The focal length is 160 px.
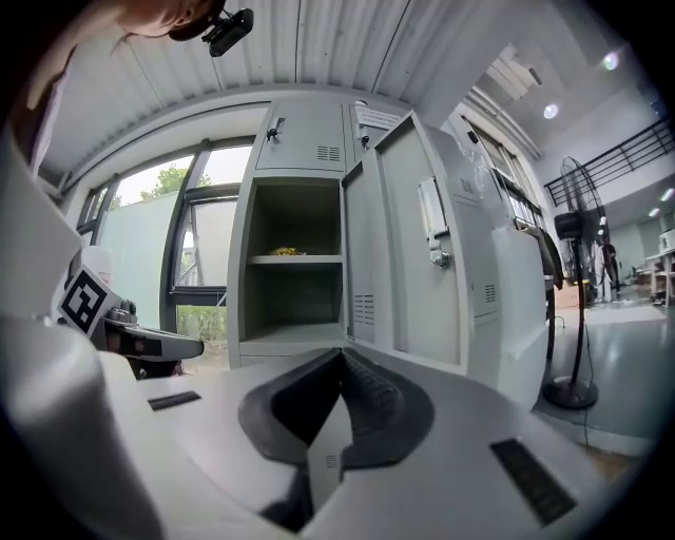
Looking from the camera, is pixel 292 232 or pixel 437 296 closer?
pixel 437 296

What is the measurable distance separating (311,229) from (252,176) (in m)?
0.412

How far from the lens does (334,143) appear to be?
433 mm

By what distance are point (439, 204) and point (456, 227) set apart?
4.6 cm

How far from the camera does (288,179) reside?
396 mm

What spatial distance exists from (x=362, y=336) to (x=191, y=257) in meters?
1.411

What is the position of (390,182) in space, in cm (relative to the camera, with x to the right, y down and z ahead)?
(9.6, -16.5, 27.2)

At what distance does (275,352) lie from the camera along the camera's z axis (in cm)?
31.2

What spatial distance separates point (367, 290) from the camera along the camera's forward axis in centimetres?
31.5

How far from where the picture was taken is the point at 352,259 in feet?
1.207

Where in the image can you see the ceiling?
(317,43)

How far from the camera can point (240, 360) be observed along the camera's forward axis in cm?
29.4

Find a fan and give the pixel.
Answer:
(570,227)

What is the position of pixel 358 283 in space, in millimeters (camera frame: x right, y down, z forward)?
(40, 28, 346)

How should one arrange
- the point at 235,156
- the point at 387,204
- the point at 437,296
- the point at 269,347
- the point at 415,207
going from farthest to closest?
the point at 235,156
the point at 269,347
the point at 387,204
the point at 415,207
the point at 437,296

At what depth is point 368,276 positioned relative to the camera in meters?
0.315

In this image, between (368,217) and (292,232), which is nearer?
(368,217)

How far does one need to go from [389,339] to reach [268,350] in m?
0.255

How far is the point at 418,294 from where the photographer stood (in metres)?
0.217
